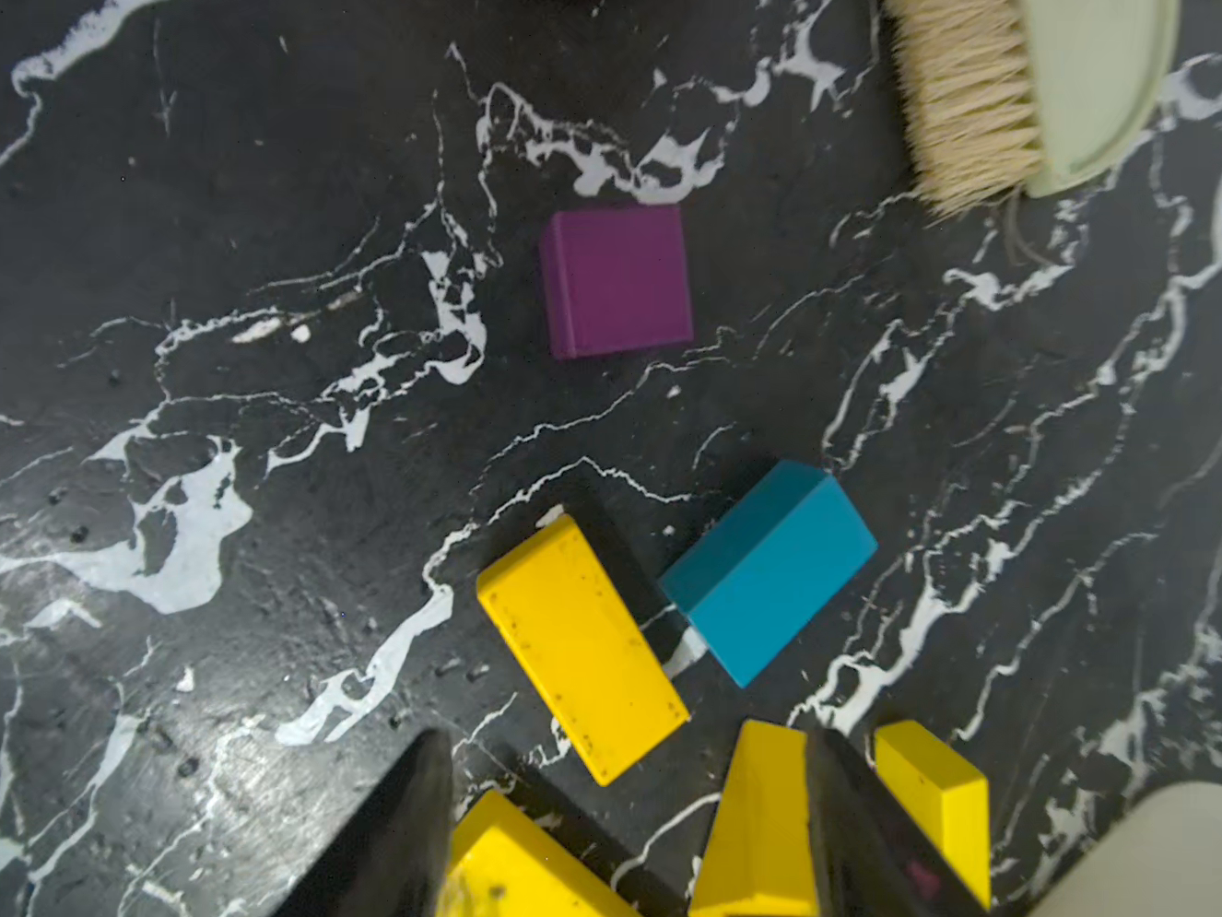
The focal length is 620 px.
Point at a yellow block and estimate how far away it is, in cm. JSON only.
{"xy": [550, 600], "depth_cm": 15.1}
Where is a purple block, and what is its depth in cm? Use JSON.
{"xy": [611, 254], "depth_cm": 13.4}
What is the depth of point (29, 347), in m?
0.135
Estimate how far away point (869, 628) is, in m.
0.190
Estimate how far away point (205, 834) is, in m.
0.149
